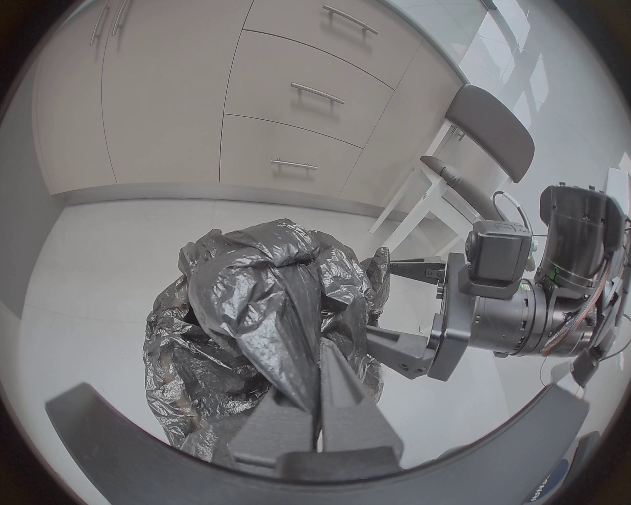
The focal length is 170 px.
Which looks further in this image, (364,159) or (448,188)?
(364,159)

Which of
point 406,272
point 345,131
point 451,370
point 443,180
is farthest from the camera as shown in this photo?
point 345,131

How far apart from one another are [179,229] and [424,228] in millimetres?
1374

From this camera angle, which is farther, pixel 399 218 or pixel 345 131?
pixel 399 218

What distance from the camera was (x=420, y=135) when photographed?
50.7cm

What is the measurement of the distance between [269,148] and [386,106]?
1.290ft

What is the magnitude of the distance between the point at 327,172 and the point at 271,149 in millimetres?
215

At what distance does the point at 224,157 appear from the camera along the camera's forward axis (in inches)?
16.94

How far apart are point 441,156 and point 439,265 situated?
31.30 inches

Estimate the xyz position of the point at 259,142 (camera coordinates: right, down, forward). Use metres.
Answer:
(-0.162, -0.320, 0.427)

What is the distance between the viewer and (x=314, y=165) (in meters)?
0.54

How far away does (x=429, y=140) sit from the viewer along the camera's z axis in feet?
1.74

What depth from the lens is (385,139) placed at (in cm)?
50.7

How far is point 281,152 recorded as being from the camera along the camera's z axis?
1.560 feet

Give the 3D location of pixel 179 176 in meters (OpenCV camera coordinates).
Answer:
(-0.425, -0.240, 0.417)

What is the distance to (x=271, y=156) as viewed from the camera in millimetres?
477

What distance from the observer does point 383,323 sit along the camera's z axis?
1.714 ft

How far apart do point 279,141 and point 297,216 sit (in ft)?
1.04

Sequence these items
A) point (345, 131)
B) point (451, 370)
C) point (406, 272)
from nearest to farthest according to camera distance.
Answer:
point (451, 370) < point (406, 272) < point (345, 131)

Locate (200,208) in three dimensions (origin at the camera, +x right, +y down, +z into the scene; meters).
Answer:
(-0.422, -0.160, 0.540)

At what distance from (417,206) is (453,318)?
0.34 meters

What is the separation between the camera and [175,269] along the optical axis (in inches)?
15.22

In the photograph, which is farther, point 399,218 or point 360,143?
point 399,218
